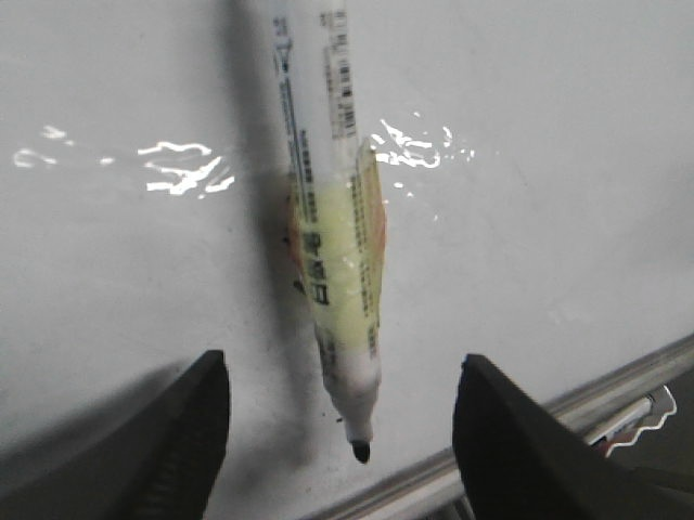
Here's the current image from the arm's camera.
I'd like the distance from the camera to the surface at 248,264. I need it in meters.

Along the camera's viewing axis, the surface at 248,264 is 0.127 meters out.

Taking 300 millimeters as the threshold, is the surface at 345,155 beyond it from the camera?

Nope

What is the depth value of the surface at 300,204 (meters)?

The camera is separated from the surface at 300,204 by 0.107 meters.

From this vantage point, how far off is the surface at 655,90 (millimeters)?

The z-distance from the camera to the surface at 655,90 is 204 millimeters.

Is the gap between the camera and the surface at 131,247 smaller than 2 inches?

Nope

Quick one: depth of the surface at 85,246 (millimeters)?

The surface at 85,246 has a depth from the camera of 107 millimeters.

